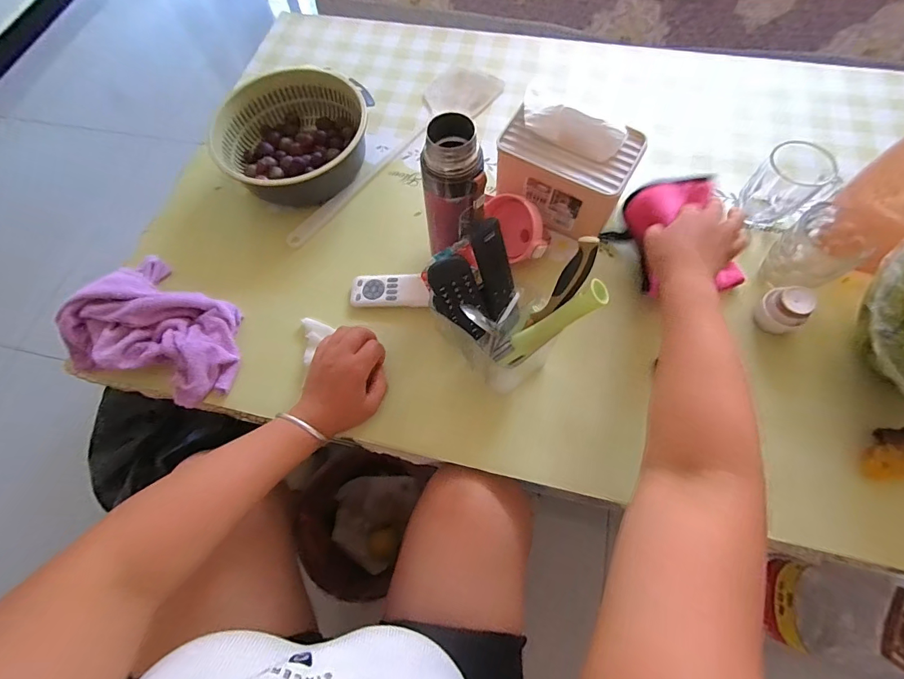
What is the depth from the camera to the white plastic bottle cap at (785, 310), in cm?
48.5
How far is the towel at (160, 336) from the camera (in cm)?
50.9
